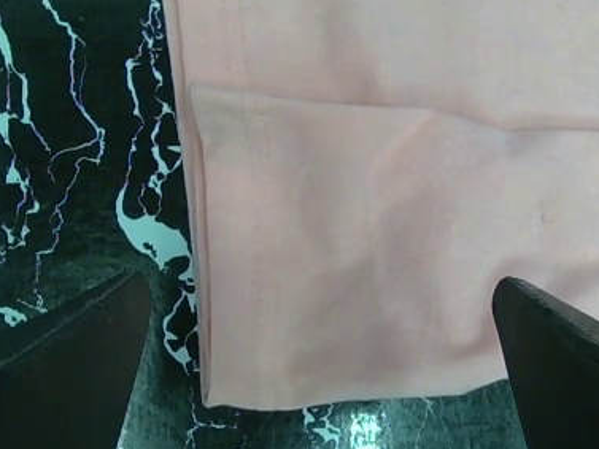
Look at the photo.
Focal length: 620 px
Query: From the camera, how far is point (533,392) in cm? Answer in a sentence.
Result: The depth is 12.4 cm.
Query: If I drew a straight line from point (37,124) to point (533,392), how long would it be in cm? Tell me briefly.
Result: Approximately 19.3 cm.
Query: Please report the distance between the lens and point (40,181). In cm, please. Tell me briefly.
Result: 22.9 cm.
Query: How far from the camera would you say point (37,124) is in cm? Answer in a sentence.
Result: The depth is 23.1 cm.
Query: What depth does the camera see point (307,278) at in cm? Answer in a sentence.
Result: I'd estimate 23.3 cm.
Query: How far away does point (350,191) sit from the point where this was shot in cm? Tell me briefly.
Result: Around 23.7 cm.
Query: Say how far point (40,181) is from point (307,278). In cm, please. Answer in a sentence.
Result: I'd say 10.4 cm.
